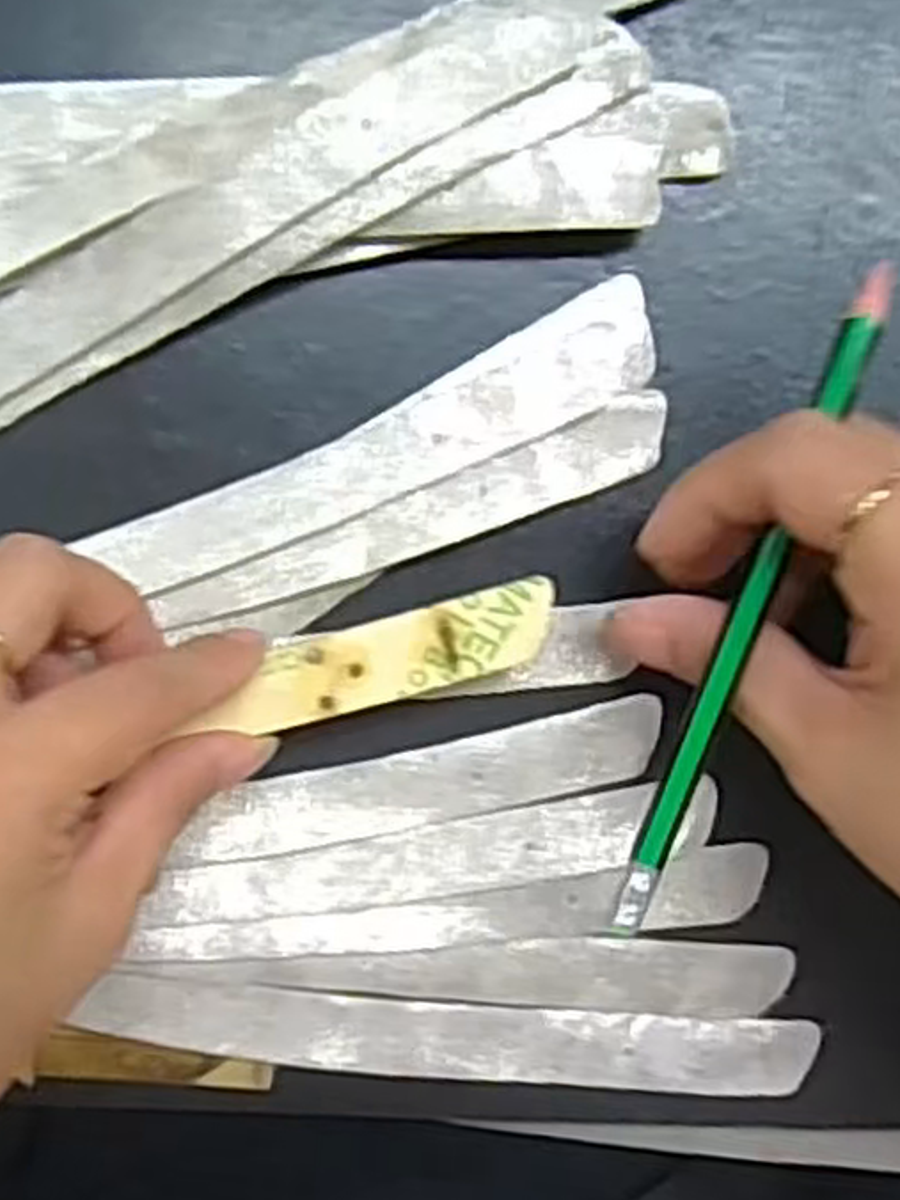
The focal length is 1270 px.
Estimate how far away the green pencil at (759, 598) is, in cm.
25.6
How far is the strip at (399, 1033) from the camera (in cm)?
31.0
